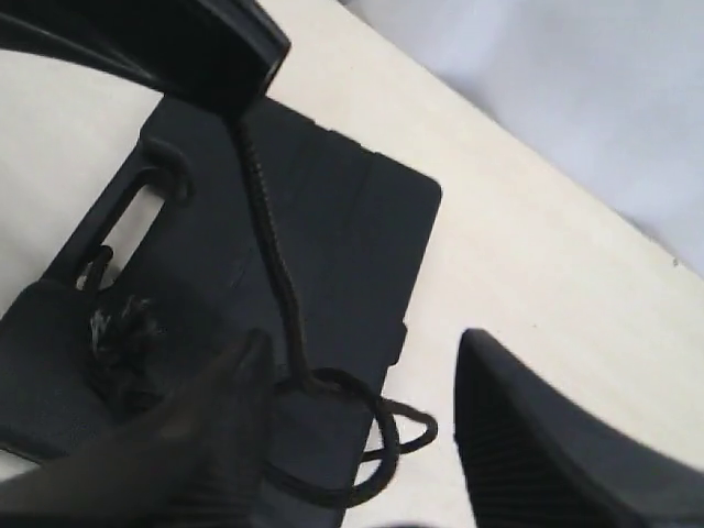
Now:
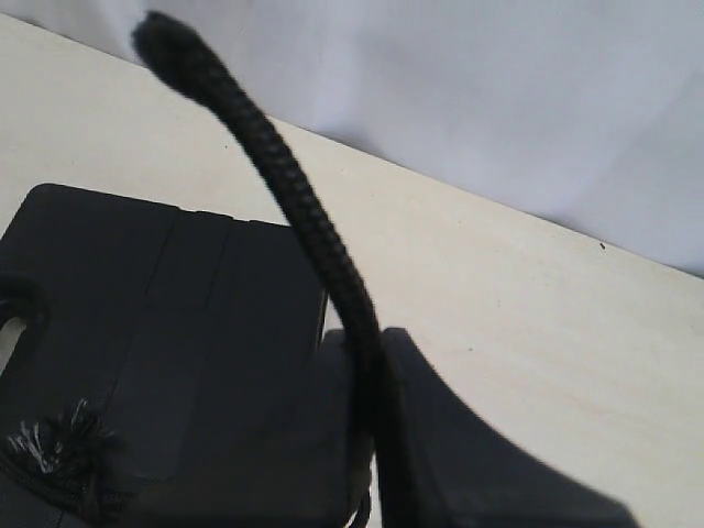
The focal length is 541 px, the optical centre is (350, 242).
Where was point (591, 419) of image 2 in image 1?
[624, 414]
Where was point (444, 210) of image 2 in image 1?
[539, 187]
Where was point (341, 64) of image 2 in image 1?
[491, 17]
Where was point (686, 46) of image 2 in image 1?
out of view
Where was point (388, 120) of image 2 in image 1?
[515, 85]
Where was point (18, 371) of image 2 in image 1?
[160, 236]
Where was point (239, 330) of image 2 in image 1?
[353, 253]
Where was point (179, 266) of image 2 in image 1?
[310, 179]
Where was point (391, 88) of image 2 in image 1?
[531, 55]
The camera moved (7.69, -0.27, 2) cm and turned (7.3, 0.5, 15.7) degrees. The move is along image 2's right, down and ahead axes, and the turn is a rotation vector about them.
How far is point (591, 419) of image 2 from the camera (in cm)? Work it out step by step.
Same point in image 1: (624, 414)
Lens distortion: small
Without the rotation = (624, 414) rotated by (-7.3, -0.5, -15.7) degrees = (676, 407)
Shift in x = 676 - 591 = 85 px
Pixels from centre = 676 - 350 = 326 px
Depth = (focal length · move right - pixels from centre · move ahead) / shift = (541 · 7.69 - 326 · 2) / 85 = (4160.29 - 652) / 85 = 3508.29 / 85 = 41.3 cm
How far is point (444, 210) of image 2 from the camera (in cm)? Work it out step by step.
Same point in image 1: (539, 187)
Lens distortion: small
Without the rotation = (539, 187) rotated by (-7.3, -0.5, -15.7) degrees = (519, 208)
Shift in x = 519 - 444 = 75 px
Pixels from centre = 519 - 350 = 169 px
Depth = (focal length · move right - pixels from centre · move ahead) / shift = (541 · 7.69 - 169 · 2) / 75 = (4160.29 - 338) / 75 = 3822.29 / 75 = 51.0 cm
